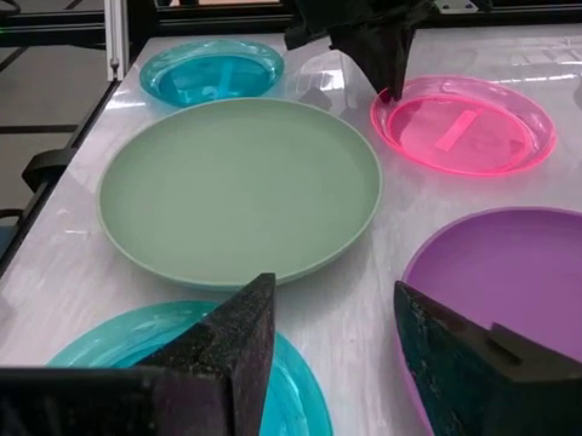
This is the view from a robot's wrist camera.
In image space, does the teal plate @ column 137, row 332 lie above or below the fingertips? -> below
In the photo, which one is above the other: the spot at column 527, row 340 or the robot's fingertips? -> the robot's fingertips
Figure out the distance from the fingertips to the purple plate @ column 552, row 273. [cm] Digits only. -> 19.9
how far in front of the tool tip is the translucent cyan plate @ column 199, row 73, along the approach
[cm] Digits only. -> 37.5
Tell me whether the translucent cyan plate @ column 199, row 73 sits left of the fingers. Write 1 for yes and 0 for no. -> 1
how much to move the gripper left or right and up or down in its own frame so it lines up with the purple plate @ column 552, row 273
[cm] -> 14.8 to the right / 5.9 down
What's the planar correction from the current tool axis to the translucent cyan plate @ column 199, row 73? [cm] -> 11.6 to the left / 5.5 up
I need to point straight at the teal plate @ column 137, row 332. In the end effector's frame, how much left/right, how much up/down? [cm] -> 9.6 to the left / 7.7 down
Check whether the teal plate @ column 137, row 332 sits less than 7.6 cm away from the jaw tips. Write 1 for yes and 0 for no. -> 0
